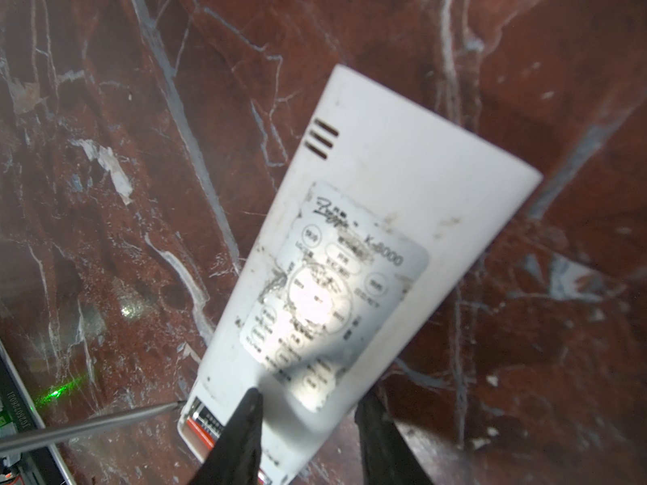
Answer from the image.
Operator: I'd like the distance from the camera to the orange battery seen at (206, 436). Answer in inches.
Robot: 4.2 inches
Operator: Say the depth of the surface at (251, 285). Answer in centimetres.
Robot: 8.9 centimetres
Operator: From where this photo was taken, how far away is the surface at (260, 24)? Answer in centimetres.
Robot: 9.3 centimetres
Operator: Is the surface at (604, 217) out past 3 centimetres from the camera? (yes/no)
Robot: yes
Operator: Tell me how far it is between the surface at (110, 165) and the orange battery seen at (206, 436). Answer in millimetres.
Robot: 130 millimetres
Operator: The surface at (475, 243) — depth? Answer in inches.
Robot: 2.6 inches
